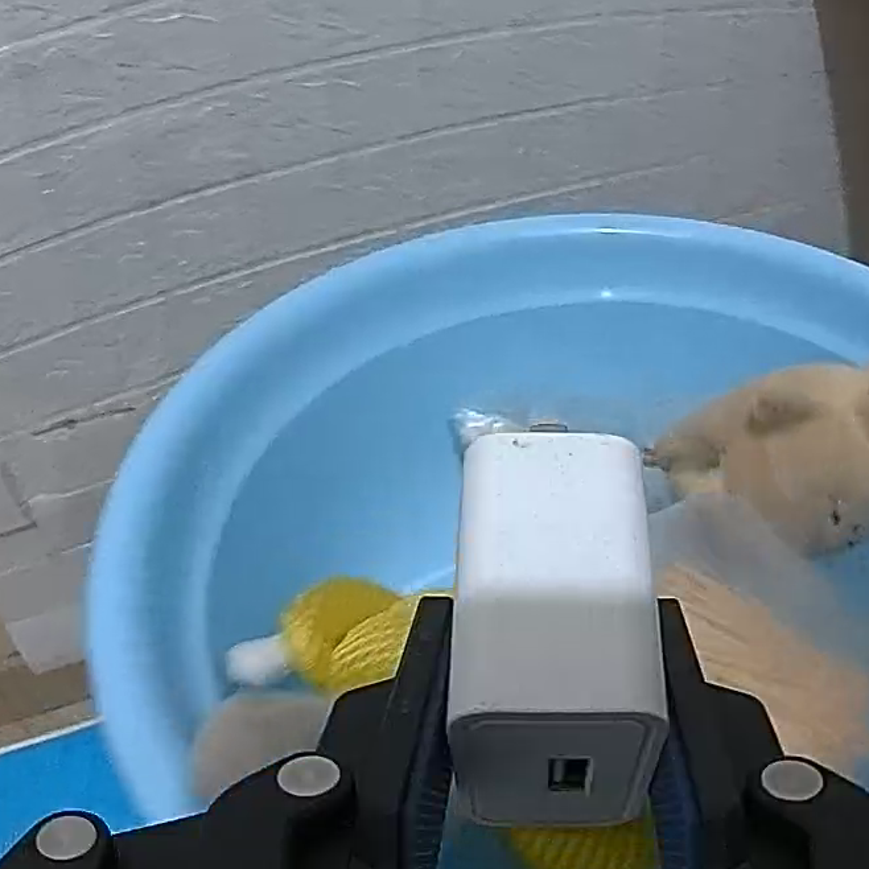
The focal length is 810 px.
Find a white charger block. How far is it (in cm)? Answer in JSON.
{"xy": [555, 639], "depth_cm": 9.1}
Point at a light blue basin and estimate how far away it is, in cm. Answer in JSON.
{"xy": [299, 454], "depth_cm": 23.1}
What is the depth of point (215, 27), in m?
0.477
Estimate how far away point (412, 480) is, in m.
0.264
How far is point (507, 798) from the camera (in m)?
0.099
